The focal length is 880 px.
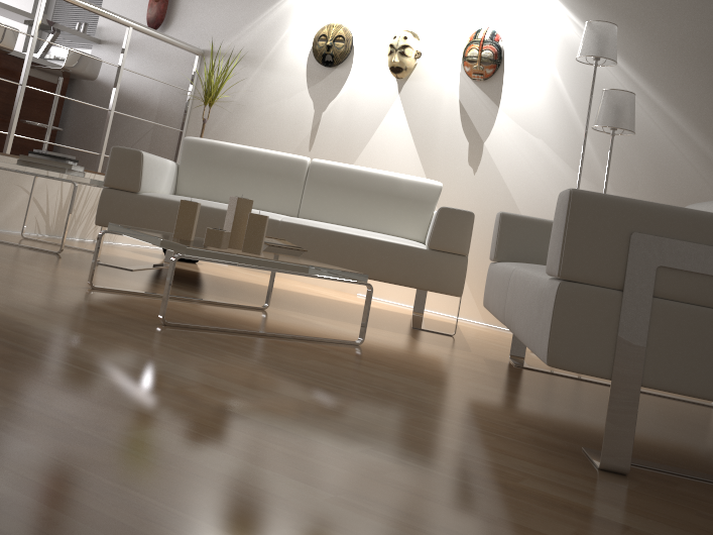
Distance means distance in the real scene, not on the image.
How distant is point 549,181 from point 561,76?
24.4 inches

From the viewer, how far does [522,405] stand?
2.66m

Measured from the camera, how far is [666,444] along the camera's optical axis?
249 centimetres

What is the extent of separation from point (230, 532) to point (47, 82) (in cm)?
628

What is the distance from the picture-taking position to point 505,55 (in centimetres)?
528

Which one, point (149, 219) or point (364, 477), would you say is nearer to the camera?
point (364, 477)

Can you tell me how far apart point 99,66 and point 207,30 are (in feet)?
2.82

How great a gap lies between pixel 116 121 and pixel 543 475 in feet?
18.4

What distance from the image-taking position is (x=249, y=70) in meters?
6.18

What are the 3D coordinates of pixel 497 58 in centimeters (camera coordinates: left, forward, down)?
(-86, 526, -126)

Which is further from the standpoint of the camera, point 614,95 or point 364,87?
point 364,87

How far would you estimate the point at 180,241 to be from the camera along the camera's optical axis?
295 centimetres

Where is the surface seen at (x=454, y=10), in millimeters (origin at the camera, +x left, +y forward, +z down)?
(-628, 5447, -1611)

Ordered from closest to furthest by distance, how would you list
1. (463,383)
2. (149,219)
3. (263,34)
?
(463,383), (149,219), (263,34)

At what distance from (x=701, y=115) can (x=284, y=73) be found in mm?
2722

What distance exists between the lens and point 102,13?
5.46 m

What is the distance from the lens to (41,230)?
214 inches

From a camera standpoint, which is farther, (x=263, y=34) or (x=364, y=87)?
(x=263, y=34)

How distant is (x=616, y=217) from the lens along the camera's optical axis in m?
1.98

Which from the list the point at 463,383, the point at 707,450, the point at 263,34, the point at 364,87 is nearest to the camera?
the point at 707,450

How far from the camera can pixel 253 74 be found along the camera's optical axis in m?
6.16

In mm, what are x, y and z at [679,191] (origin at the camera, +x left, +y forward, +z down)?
(-1714, 4795, -410)

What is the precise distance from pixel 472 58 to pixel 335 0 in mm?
1159
